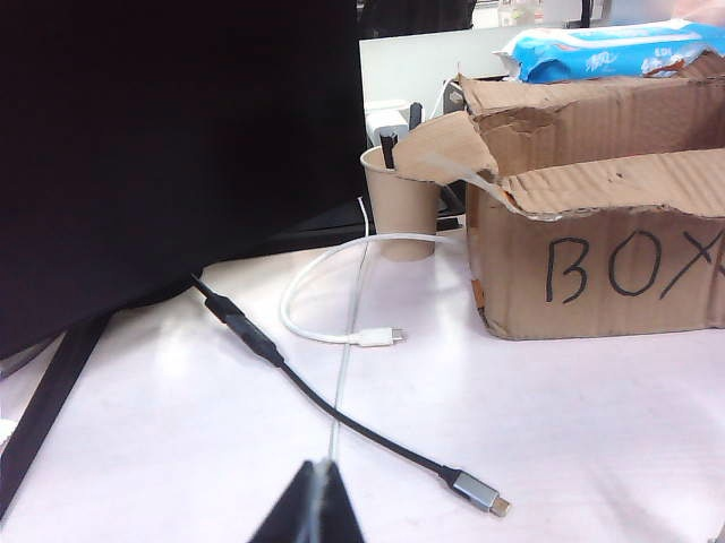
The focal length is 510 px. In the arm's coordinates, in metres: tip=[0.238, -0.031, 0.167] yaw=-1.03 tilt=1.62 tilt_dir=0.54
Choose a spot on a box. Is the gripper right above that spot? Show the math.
Box: at (595, 208)
Spot straight below the gripper: below the image
Gap right in the image: about 0.115 m
Gap up in the image: about 0.171 m
Image right, in the arm's axes = (cos(yaw), sin(yaw)) = (cos(-1.03), sin(-1.03)) = (0.515, -0.857)
Image up, in the arm's axes = (-sin(yaw), cos(yaw)) = (0.857, 0.515)
Move = gap right * image right + gap up * image up = 0.115 * (0.515, -0.857) + 0.171 * (0.857, 0.515) = (0.206, -0.010) m
New position = tip + move = (0.238, -0.031) + (0.206, -0.010) = (0.444, -0.041) m
Distance to move = sqrt(0.206^2 + (-0.010)^2) = 0.206 m
Lined up (within 0.02 m)? 0.206 >= 0.02, so no
